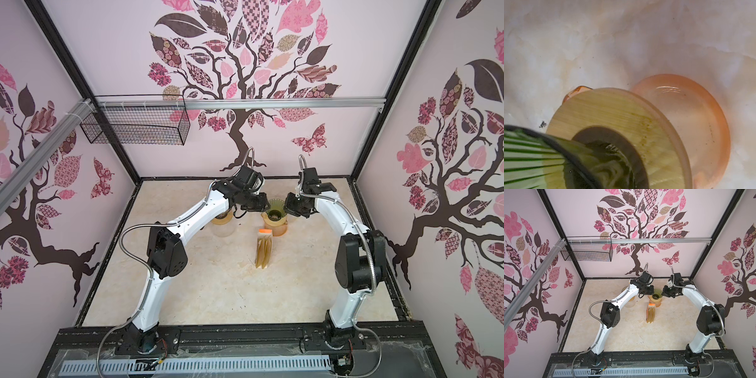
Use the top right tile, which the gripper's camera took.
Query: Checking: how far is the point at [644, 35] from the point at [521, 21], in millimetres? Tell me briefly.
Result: Somewhere around 162 millimeters.
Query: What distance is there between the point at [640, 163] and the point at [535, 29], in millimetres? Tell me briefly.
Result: Estimated: 228 millimeters.
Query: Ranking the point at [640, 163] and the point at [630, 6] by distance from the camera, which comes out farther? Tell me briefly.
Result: The point at [630, 6], by depth.
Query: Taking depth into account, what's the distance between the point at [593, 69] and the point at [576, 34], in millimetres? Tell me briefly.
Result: Looks like 39 millimeters.
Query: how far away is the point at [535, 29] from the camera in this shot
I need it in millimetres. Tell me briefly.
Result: I'd say 302 millimeters.
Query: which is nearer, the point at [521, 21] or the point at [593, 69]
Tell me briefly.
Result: The nearer one is the point at [593, 69].
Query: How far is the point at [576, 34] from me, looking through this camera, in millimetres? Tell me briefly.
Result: The depth is 275 millimeters.
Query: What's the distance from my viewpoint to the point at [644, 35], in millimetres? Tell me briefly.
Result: I'd estimate 237 millimeters.
